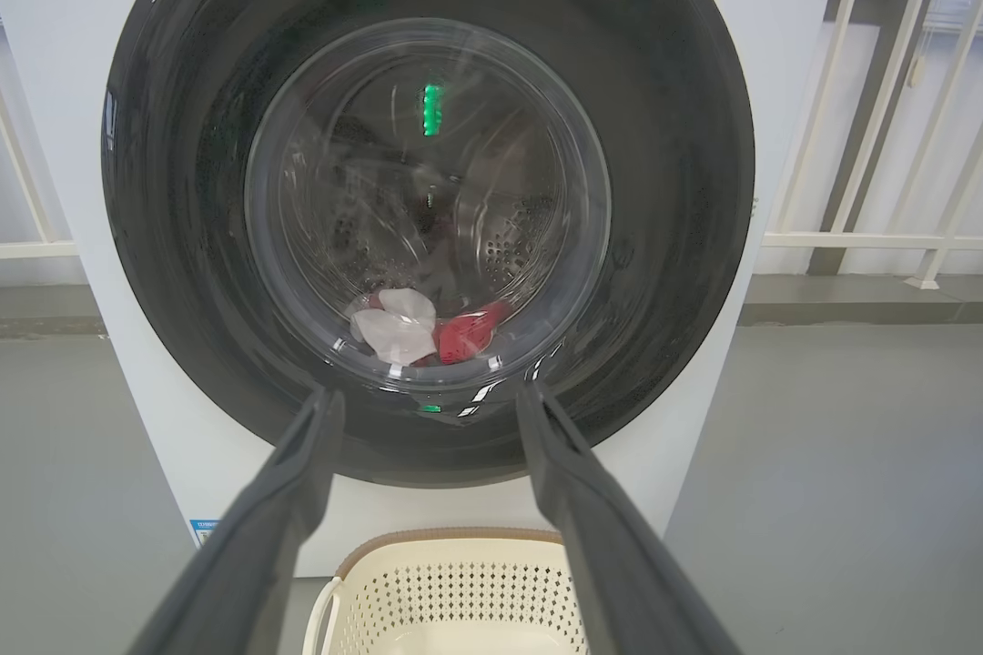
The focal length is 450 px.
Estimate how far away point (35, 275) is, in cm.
110.6
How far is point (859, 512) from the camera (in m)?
0.636
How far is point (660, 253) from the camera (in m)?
0.334
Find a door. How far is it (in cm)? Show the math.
Pixel: (179, 274)
Opposite edges: (115, 244), (742, 244)
Apparent span = 742 - 115 = 627 px
True span ≈ 45.6 cm
Depth = focal length · true span / apparent span = 450 · 45.6 / 627 = 32.7 cm
